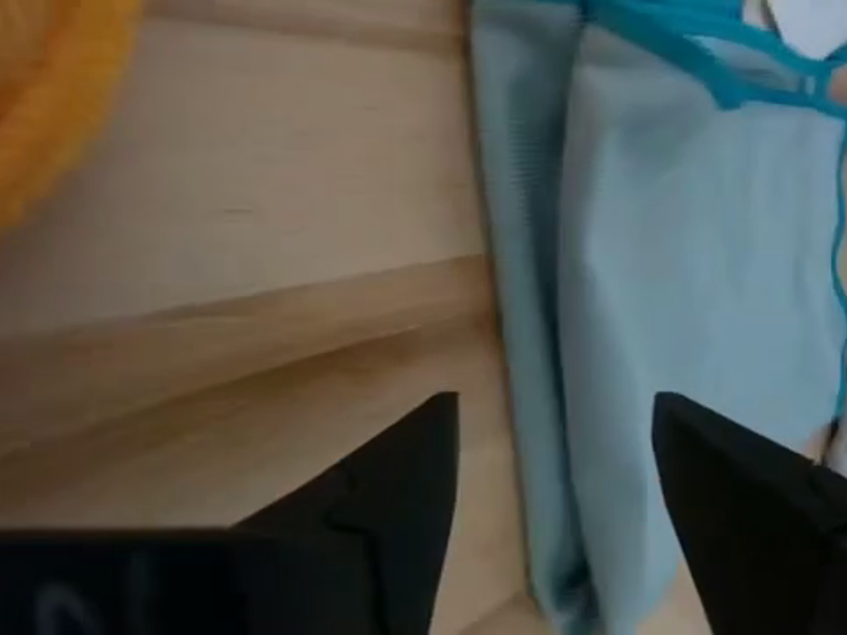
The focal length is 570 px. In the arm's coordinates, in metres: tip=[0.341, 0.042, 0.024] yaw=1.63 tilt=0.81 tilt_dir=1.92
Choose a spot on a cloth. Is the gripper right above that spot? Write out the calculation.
Cloth: pixel (34, 52)
Where the gripper would land: (458, 391)
Error right in the picture: about -0.073 m
Error up in the picture: about 0.055 m
Picture right, in the arm's axes = (cos(yaw), sin(yaw)) = (cos(1.63), sin(1.63)) = (-0.059, 0.998)
Picture up, in the arm's axes = (-sin(yaw), cos(yaw)) = (-0.998, -0.059)
Move = error right * picture right + error up * picture up = -0.073 * (-0.059, 0.998) + 0.055 * (-0.998, -0.059) = (-0.051, -0.076) m
Goal = tip + move = (0.341, 0.042) + (-0.051, -0.076) = (0.290, -0.034) m
Distance to move = sqrt((-0.051)^2 + (-0.076)^2) = 0.092 m
Lined up (within 0.02 m)? 0.092 >= 0.02, so no
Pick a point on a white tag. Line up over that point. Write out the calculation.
White tag: pixel (826, 27)
Where the gripper would land: (458, 391)
Error right in the picture: about 0.184 m
Error up in the picture: about 0.121 m
Picture right, in the arm's axes = (cos(yaw), sin(yaw)) = (cos(1.63), sin(1.63)) = (-0.059, 0.998)
Picture up, in the arm's axes = (-sin(yaw), cos(yaw)) = (-0.998, -0.059)
Move = error right * picture right + error up * picture up = 0.184 * (-0.059, 0.998) + 0.121 * (-0.998, -0.059) = (-0.132, 0.176) m
Goal = tip + move = (0.341, 0.042) + (-0.132, 0.176) = (0.209, 0.218) m
Distance to move = sqrt((-0.132)^2 + 0.176^2) = 0.220 m
Lined up to begin with (within 0.02 m)? 0.220 >= 0.02, so no
